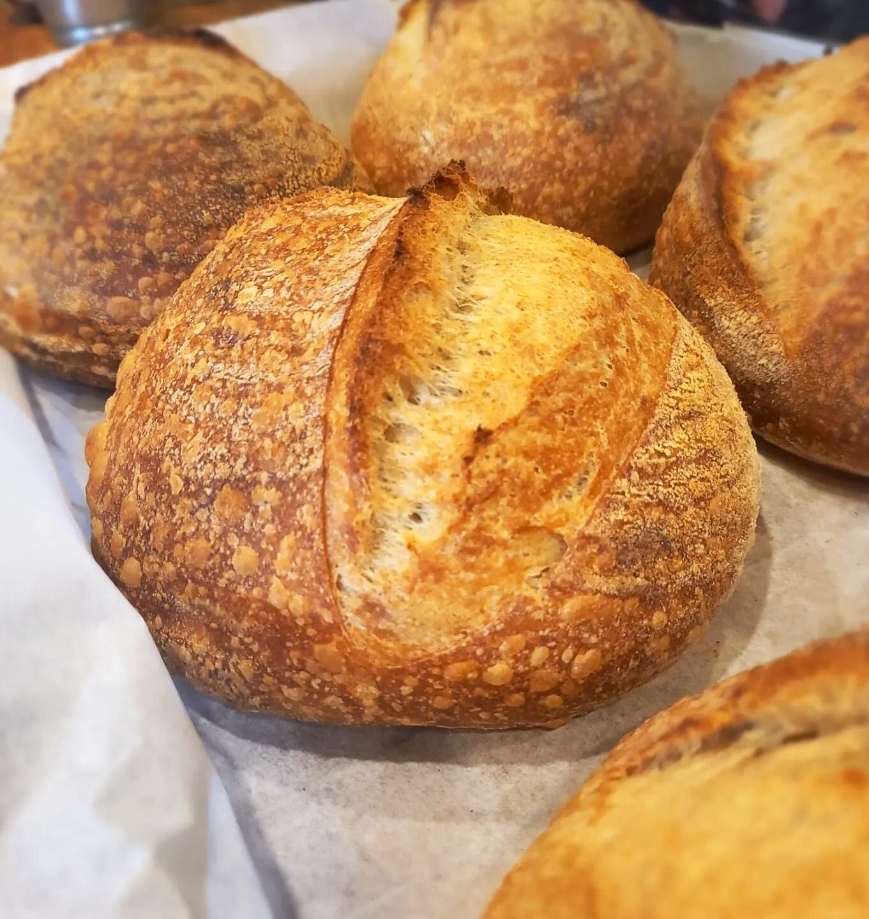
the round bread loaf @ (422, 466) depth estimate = 42 cm
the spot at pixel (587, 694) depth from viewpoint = 43 cm
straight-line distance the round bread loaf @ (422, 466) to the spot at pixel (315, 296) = 7 cm
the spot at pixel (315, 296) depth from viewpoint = 44 cm
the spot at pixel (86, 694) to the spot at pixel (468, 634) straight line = 12 cm
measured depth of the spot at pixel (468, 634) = 42 cm
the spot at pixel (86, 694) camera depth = 42 cm
